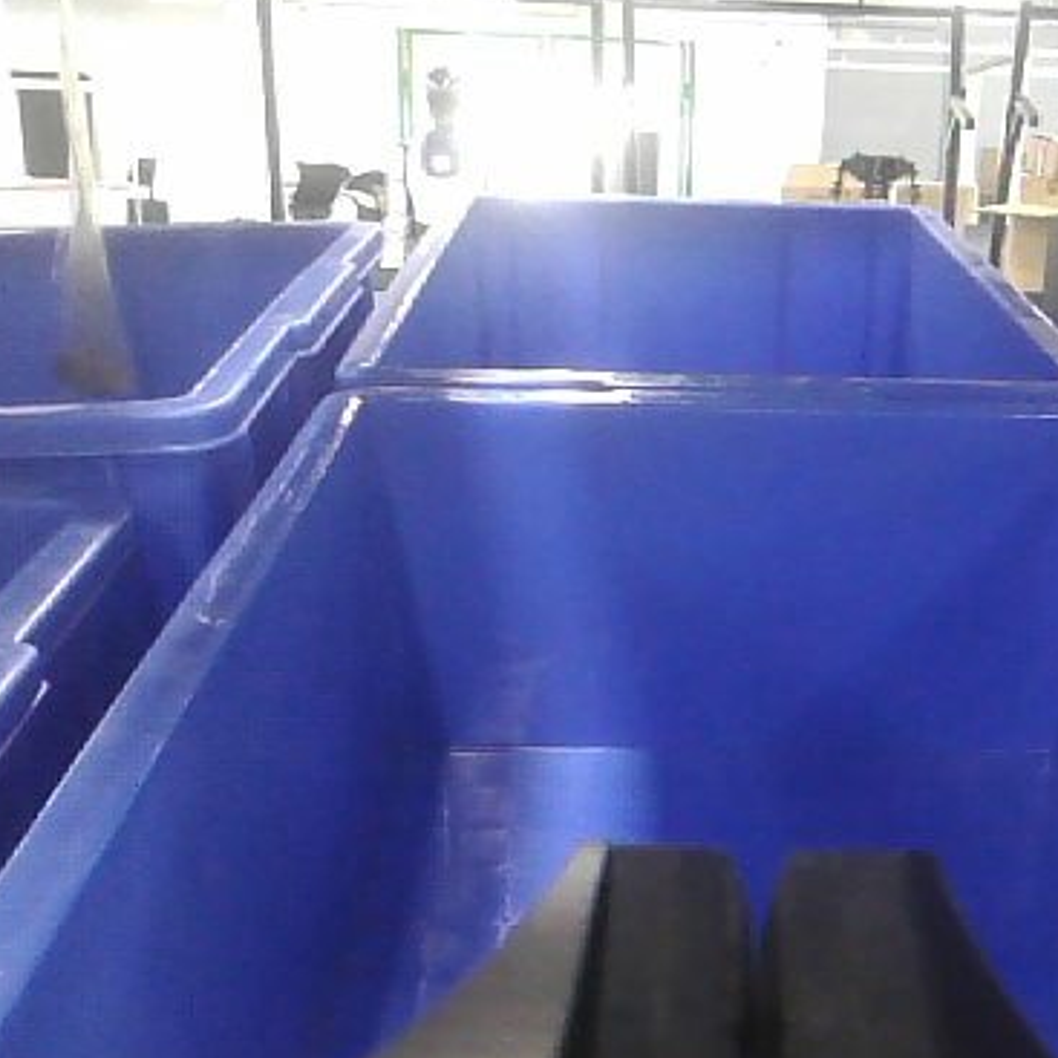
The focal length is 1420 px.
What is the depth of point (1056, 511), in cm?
62.2
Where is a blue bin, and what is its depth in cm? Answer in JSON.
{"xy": [540, 289], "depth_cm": 101.7}
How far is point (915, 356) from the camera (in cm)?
98.4
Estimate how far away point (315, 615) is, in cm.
47.9
